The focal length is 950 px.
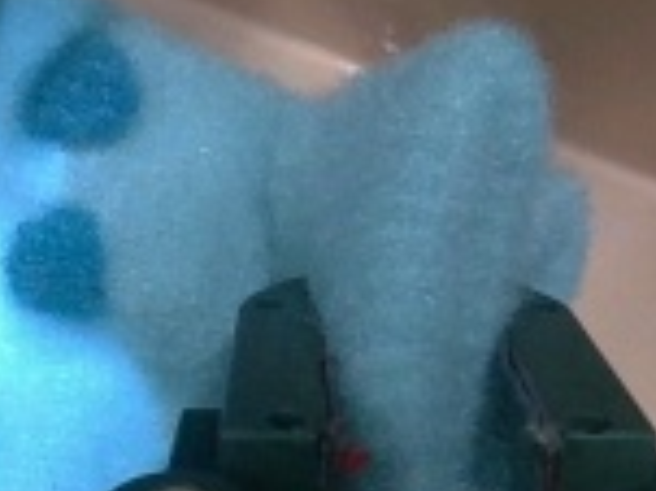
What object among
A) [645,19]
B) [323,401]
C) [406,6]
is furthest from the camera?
[406,6]

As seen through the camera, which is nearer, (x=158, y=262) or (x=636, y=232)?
(x=158, y=262)

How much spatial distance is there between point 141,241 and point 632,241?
0.337 ft

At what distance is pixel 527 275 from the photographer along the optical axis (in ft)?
0.32

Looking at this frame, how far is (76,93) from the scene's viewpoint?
0.324 feet

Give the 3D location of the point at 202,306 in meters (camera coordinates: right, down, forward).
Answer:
(-0.013, 0.006, 0.097)

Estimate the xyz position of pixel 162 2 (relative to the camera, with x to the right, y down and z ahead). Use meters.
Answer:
(-0.036, -0.052, 0.207)

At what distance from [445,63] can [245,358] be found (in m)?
0.04

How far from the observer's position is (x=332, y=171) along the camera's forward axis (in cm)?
9.8

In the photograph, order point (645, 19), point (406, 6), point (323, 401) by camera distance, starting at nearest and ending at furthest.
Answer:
point (323, 401) → point (645, 19) → point (406, 6)

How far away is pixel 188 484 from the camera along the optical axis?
0.07 metres

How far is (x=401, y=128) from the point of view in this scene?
9.3cm

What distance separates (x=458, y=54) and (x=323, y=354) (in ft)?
0.11

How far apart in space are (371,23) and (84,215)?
9.6cm

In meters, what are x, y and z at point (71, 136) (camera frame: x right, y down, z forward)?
(-0.026, -0.011, 0.098)

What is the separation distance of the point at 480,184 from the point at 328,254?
0.02m

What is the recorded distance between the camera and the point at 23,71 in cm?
9.8

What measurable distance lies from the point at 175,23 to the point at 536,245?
12.9 centimetres

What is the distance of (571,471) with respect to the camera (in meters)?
0.07

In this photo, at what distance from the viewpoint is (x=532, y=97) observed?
0.312 ft

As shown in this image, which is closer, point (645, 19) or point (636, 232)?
point (645, 19)

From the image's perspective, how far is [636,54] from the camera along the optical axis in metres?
0.14
